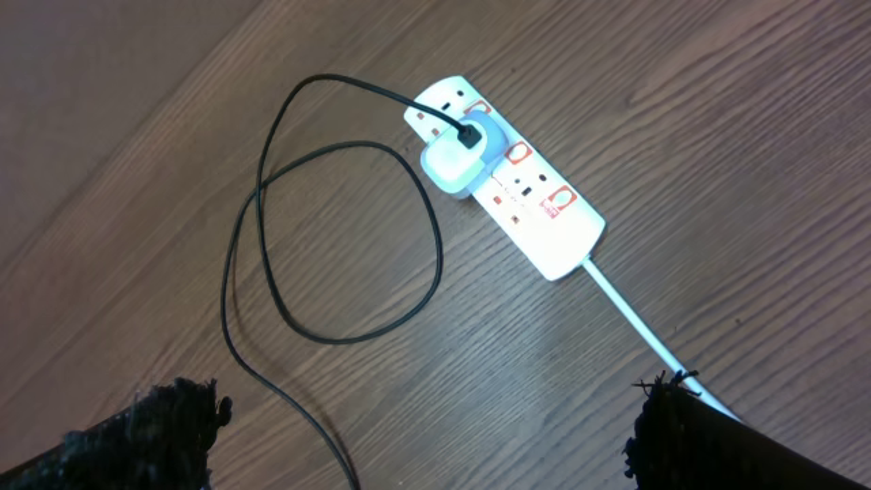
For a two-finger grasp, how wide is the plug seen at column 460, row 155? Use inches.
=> 2.7
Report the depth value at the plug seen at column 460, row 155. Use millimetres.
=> 351
